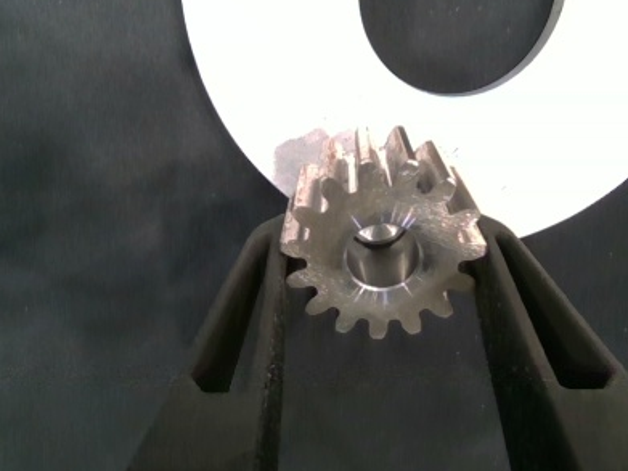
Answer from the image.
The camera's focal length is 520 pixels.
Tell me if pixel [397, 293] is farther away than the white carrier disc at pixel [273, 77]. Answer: No
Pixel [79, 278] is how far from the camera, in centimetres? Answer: 17.0 cm
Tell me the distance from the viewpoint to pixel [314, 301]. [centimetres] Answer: 11.3 cm
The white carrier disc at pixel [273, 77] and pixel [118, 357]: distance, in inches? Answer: 4.3 in
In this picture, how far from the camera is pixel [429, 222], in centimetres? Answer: 10.5 cm
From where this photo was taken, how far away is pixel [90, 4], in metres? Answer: 0.139 m
